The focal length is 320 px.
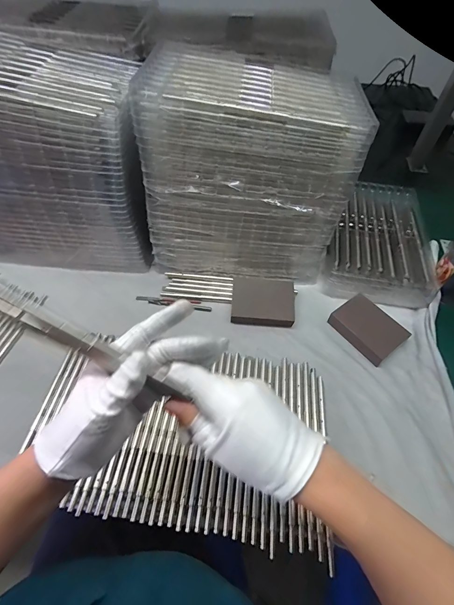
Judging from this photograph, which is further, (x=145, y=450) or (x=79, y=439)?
(x=145, y=450)

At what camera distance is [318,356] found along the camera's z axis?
46.4cm

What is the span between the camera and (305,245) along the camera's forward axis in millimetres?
480

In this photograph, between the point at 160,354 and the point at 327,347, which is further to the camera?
the point at 327,347

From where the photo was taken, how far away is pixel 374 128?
0.35 metres

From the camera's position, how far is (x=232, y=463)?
227 millimetres

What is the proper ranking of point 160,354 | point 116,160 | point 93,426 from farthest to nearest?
1. point 116,160
2. point 160,354
3. point 93,426

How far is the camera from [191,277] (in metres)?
0.54

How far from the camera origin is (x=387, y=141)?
31.83 inches

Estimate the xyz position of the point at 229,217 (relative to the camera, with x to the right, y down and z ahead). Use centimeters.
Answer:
(0.3, -12.3, 45.6)

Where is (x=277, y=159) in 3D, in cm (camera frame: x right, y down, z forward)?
(6.2, -17.5, 38.5)

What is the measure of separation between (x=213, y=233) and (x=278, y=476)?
0.35 metres

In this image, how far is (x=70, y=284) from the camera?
0.56m

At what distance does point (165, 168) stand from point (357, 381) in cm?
38.6

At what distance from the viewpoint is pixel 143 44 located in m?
0.46

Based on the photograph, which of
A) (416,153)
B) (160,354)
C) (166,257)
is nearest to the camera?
(160,354)

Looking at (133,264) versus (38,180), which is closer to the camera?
(38,180)

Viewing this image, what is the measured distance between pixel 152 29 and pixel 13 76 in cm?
20.5

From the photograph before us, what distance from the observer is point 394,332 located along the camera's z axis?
44.8cm

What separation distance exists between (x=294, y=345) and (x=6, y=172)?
1.554ft

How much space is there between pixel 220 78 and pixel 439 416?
51.3 centimetres

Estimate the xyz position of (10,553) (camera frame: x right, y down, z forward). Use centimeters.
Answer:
(-17.8, 20.7, 26.0)

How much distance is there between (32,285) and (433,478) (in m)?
0.67
